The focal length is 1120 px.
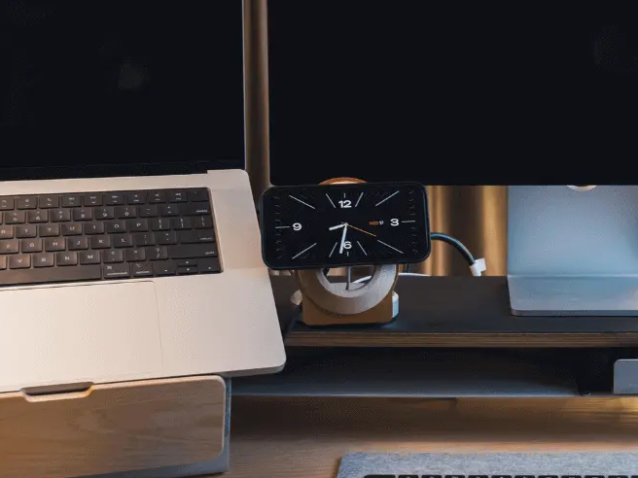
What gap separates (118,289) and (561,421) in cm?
44

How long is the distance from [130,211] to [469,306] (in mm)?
341

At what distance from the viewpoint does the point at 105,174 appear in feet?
3.71

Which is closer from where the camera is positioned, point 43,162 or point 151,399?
point 151,399

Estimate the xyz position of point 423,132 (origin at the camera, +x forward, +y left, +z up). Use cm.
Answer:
(114, -11, 11)

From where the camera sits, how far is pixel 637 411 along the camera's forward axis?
1.11m

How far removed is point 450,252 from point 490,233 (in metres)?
0.12

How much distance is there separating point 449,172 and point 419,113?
68mm

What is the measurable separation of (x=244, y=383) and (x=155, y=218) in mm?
178

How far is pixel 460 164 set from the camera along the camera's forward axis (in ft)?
3.75

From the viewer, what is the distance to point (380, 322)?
1.07m

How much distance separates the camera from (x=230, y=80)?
115cm

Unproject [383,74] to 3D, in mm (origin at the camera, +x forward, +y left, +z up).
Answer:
(1136, -67, 167)

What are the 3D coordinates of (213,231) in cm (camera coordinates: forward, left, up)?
(108, 10, 1)

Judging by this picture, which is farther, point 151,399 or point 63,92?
point 63,92

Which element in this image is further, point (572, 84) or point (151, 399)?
point (572, 84)

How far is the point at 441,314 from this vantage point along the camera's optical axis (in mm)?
1100

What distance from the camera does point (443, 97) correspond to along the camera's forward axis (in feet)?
3.72

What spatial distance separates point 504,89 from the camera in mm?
1124

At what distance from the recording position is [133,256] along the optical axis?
1.05m

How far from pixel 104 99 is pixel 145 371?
31cm
